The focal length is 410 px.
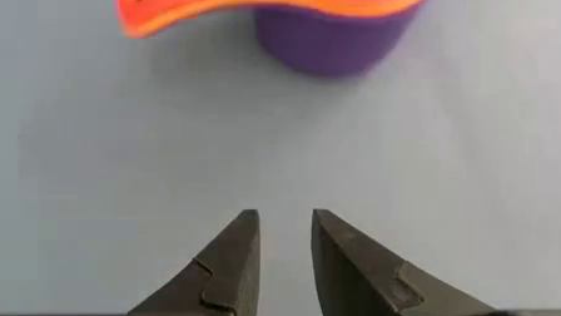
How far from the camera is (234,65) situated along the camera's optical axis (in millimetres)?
217

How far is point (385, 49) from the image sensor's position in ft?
0.68

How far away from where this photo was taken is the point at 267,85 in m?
0.21

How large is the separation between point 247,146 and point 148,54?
0.247 feet

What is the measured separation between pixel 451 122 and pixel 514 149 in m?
0.03

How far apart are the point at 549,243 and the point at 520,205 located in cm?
2.2

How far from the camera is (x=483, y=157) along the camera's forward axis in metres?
0.21

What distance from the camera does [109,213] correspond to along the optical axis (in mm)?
183

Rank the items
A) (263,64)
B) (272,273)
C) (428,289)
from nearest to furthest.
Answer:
(428,289) → (272,273) → (263,64)

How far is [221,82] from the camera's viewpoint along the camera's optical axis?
0.699 feet

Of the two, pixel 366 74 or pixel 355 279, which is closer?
pixel 355 279

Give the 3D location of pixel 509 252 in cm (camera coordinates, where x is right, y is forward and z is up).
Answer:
(10.8, 19.6, -4.5)

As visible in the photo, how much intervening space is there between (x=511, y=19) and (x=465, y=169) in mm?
104

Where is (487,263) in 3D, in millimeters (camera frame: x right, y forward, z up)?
(96, 193, -49)

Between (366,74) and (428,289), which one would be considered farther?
(366,74)

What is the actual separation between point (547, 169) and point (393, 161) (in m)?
0.08

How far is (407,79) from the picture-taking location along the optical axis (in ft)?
0.73

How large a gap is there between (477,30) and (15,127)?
255mm

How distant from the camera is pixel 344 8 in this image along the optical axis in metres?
0.17

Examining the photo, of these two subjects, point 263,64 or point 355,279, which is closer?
point 355,279

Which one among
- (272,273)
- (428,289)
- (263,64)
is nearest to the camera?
(428,289)

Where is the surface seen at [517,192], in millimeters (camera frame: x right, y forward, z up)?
(117, 206, -17)

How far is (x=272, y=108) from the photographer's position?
210mm
